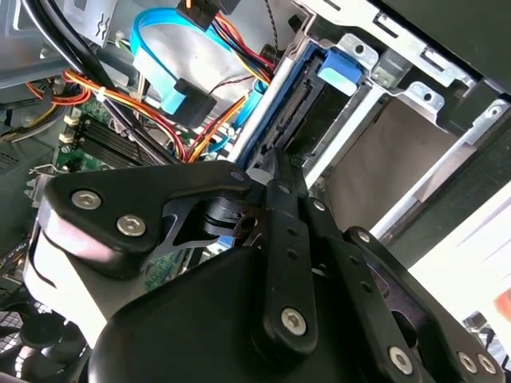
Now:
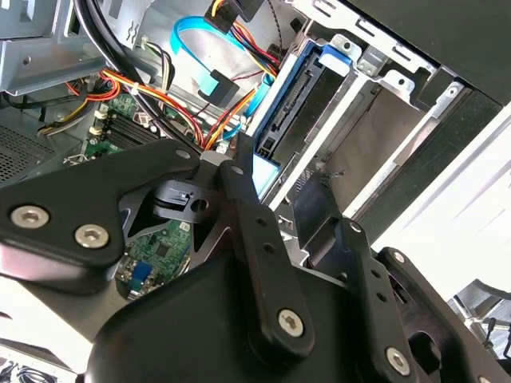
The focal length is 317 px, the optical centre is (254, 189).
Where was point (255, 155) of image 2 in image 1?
hidden
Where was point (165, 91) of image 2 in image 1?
[141, 96]
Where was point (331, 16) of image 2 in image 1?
[341, 9]
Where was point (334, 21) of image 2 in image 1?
[344, 16]
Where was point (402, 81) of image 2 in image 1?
[428, 96]
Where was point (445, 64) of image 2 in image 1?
[489, 76]
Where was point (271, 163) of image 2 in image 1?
hidden
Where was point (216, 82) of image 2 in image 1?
[183, 97]
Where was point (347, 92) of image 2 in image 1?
[358, 107]
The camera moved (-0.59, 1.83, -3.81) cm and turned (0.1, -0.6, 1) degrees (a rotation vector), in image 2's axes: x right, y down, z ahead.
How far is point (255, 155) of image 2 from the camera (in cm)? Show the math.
In image 1: hidden, so can't triangulate
Depth ≈ 20.0 cm
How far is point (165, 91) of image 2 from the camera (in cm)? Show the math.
In image 1: (141, 96)
Lens distortion: small
Without the rotation = (141, 96) rotated by (-0.1, 0.6, -1) degrees = (143, 99)
Parallax in x = 143 − 165 = -22 px
Pixels from centre = 143 − 254 = -111 px
Depth = (focal length × move right − pixels from centre × move ahead) / parallax = (317 × (-0.59) − (-111) × (-3.81)) / (-22) = (-187.03 − 422.91) / (-22) = -609.94 / (-22) = 27.7 cm
